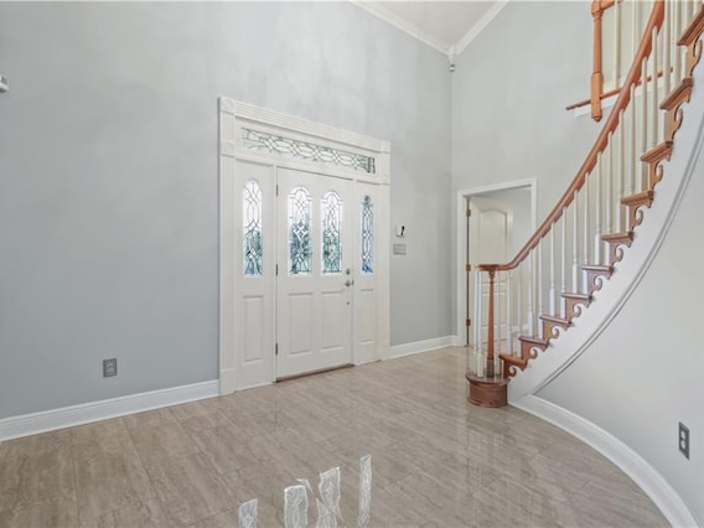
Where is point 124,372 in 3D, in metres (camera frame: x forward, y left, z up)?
(2.88, 1.73, -0.82)

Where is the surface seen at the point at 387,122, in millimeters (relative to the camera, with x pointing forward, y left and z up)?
(4587, -418, 1689)

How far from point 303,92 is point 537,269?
2.73 meters

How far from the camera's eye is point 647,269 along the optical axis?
6.67 ft

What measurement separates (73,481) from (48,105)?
238cm

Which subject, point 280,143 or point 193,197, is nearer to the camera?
point 193,197

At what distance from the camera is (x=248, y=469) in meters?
2.14

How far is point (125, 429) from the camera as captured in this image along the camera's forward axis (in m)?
2.63

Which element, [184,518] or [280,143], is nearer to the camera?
[184,518]

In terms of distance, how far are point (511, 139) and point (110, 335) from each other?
15.2 feet

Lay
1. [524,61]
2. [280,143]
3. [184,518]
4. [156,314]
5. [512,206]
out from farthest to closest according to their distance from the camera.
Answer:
[512,206], [524,61], [280,143], [156,314], [184,518]

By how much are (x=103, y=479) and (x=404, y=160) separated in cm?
415

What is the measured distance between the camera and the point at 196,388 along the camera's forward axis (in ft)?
10.4

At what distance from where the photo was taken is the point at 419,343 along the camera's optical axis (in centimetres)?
487

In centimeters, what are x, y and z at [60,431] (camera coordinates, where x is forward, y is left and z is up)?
(258, 199, -114)

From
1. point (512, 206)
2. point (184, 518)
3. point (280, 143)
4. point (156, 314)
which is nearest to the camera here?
point (184, 518)

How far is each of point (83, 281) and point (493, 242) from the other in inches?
193

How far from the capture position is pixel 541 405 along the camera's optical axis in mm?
2847

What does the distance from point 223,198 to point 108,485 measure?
2173mm

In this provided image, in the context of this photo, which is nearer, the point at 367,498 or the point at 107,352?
the point at 367,498

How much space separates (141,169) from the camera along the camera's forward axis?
2.94 m

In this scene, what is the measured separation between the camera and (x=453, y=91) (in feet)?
17.5

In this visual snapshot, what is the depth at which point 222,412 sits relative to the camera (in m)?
2.94
